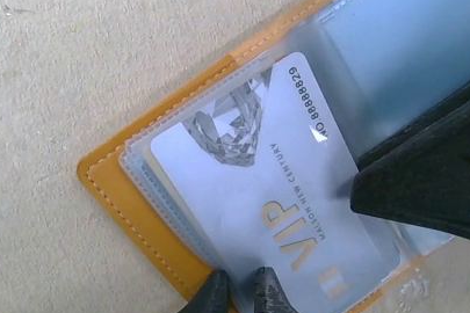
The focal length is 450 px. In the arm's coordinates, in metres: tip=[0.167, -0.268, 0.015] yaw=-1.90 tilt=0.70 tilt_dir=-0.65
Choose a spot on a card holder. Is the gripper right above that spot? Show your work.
Card holder: at (380, 66)
Where the gripper would land: (237, 270)
Error right in the image ≈ 0.048 m
Error up in the image ≈ 0.069 m
Image right, in the arm's axes = (cos(yaw), sin(yaw)) = (cos(-1.90), sin(-1.90)) = (-0.323, -0.946)
Image up, in the arm's axes = (-sin(yaw), cos(yaw)) = (0.946, -0.323)
Move = error right * image right + error up * image up = 0.048 * (-0.323, -0.946) + 0.069 * (0.946, -0.323) = (0.050, -0.068) m
New position = tip + move = (0.167, -0.268) + (0.050, -0.068) = (0.217, -0.336) m
Length of the move = sqrt(0.050^2 + (-0.068)^2) = 0.084 m
Lined up (within 0.02 m)? 0.084 >= 0.02, so no
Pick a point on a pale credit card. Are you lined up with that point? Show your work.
Pale credit card: at (258, 165)
Where the gripper would land: (237, 270)
Error right in the image ≈ 0.005 m
Error up in the image ≈ 0.037 m
Image right, in the arm's axes = (cos(yaw), sin(yaw)) = (cos(-1.90), sin(-1.90)) = (-0.323, -0.946)
Image up, in the arm's axes = (-sin(yaw), cos(yaw)) = (0.946, -0.323)
Move = error right * image right + error up * image up = 0.005 * (-0.323, -0.946) + 0.037 * (0.946, -0.323) = (0.033, -0.017) m
New position = tip + move = (0.167, -0.268) + (0.033, -0.017) = (0.200, -0.285) m
Length of the move = sqrt(0.033^2 + (-0.017)^2) = 0.037 m
Lined up (within 0.02 m)? 0.037 >= 0.02, so no
